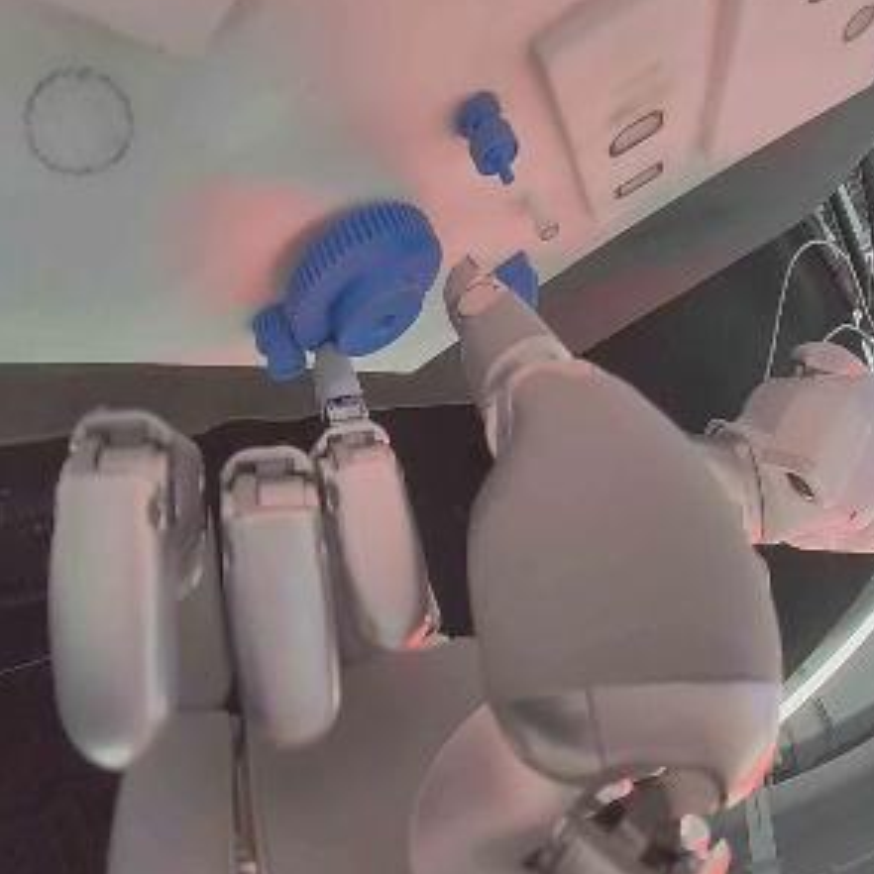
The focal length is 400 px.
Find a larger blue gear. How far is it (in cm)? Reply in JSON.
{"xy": [361, 283], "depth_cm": 13.2}
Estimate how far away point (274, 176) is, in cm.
9.8
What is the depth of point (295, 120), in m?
0.085
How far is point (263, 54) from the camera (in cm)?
6.6
